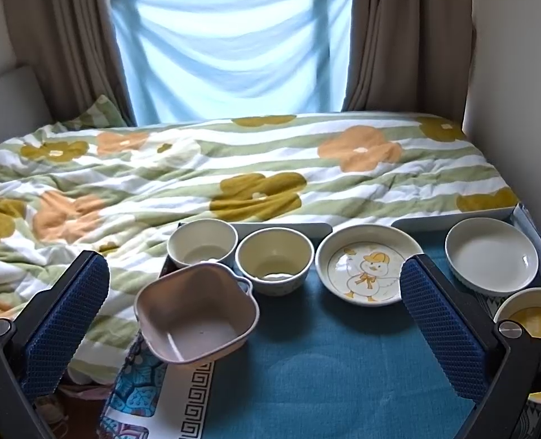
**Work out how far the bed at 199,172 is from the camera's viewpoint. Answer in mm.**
1167 millimeters

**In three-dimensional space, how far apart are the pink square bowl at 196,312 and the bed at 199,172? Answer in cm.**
74.4 centimeters

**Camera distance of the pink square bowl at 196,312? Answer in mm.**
500 millimeters

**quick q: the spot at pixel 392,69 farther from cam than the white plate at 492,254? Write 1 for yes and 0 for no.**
1

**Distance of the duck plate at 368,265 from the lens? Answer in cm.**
55.0 centimeters

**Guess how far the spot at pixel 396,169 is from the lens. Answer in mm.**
1090 millimeters

